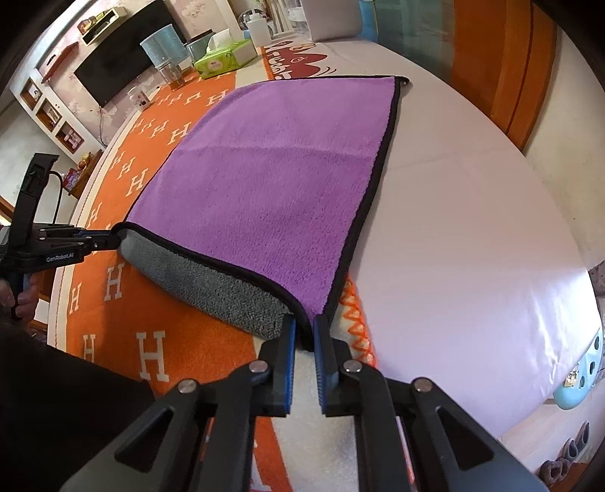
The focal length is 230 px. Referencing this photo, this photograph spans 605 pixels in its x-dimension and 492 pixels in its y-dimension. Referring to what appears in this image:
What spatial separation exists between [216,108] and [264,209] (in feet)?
0.85

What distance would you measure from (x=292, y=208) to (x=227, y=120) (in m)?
0.20

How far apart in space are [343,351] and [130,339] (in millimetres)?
212

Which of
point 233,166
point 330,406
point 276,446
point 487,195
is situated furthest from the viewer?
point 233,166

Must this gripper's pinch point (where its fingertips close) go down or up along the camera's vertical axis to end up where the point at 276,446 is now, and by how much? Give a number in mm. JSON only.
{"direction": "down", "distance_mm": 85}

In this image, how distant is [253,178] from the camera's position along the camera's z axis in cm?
20.3

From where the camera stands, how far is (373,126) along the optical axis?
200mm

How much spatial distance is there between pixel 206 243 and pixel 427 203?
0.605 feet

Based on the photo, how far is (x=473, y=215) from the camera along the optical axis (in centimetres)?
14.6

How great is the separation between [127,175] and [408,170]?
44.7 cm

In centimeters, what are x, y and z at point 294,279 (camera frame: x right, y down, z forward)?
(-0.6, 1.3, 15.3)

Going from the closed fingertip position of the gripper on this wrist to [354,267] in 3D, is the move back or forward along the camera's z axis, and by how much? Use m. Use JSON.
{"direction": "forward", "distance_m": 0.025}

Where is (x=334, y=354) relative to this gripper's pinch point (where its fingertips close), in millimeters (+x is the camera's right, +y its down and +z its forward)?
(12, 2, -41)

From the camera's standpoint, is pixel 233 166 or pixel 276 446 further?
pixel 233 166

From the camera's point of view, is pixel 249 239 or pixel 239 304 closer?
pixel 239 304

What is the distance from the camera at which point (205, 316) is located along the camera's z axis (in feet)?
0.54

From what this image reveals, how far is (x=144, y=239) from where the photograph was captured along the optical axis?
0.644 feet

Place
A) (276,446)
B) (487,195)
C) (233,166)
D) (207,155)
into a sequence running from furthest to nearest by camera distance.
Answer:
(207,155)
(233,166)
(487,195)
(276,446)

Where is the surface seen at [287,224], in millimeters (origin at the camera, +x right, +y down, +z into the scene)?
(-12, -27, 173)

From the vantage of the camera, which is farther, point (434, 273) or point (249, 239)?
point (249, 239)

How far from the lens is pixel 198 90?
0.41 m

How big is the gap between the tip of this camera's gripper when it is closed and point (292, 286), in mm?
31

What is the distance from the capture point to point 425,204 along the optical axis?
0.521 ft

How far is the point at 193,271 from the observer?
166 millimetres

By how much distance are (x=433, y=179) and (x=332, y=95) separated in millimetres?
174

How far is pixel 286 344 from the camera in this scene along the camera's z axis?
0.09m

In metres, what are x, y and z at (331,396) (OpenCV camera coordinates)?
(0.010, 0.046, 0.068)
